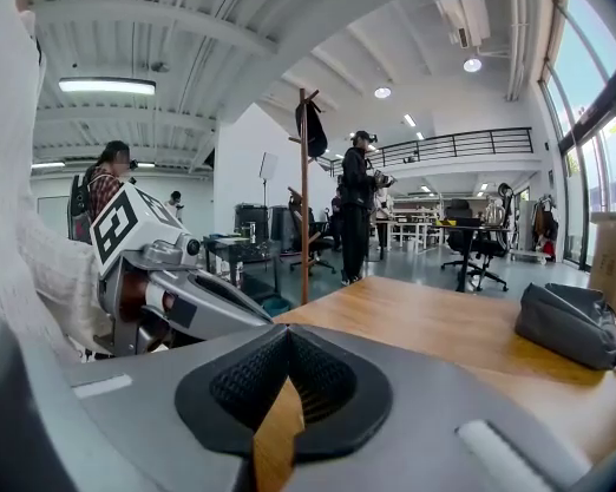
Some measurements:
What's the distance to point x=248, y=162 from the camera position?

Roughly 2.88 meters from the viewpoint.

How far does the camera sit from point x=142, y=148?

Estimated at 2.66 meters.

Point x=399, y=103 and point x=184, y=260: which one is nearer to the camera?

Point x=184, y=260 is closest.

Tell me how far into the scene point x=405, y=111 sits, measured from the camera.

It's about 4.60 meters away.

